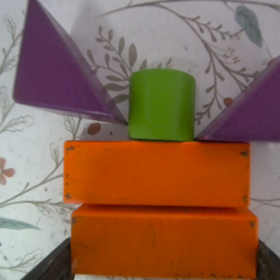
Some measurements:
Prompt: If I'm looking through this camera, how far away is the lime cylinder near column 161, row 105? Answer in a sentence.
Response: The scene depth at the lime cylinder near column 161, row 105 is 8.2 cm.

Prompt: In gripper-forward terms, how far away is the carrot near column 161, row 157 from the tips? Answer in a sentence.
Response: Counting only the direction the gripper points, the carrot near column 161, row 157 is ahead of the jaw tips by 1.1 cm.

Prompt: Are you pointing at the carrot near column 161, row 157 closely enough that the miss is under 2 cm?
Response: No.

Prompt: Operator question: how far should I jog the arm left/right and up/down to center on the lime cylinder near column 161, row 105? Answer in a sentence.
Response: You point straight at the lime cylinder near column 161, row 105 after moving 0.1 cm left and 6.8 cm up.

